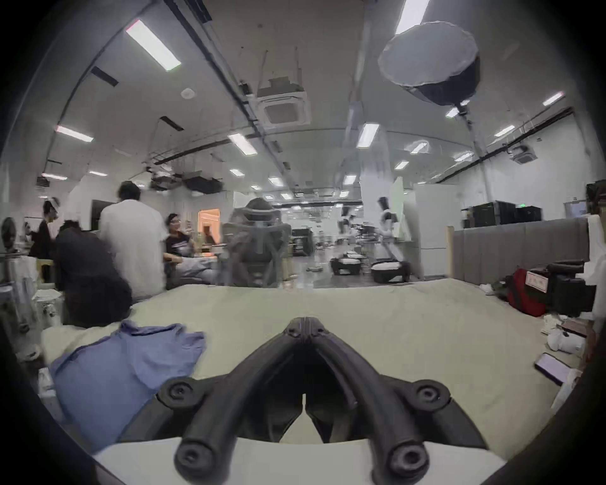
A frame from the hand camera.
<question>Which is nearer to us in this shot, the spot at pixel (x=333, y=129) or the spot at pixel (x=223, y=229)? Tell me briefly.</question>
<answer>Looks like the spot at pixel (x=223, y=229).</answer>
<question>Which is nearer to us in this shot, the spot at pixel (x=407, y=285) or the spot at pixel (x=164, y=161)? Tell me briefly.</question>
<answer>Looks like the spot at pixel (x=407, y=285).</answer>
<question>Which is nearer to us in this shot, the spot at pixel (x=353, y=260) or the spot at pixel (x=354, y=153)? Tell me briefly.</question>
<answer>Looks like the spot at pixel (x=353, y=260).</answer>
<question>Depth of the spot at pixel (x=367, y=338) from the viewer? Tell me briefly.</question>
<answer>48 cm or so.</answer>
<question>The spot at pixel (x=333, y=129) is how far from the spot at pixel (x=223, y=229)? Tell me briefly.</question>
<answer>My estimate is 578 cm.</answer>
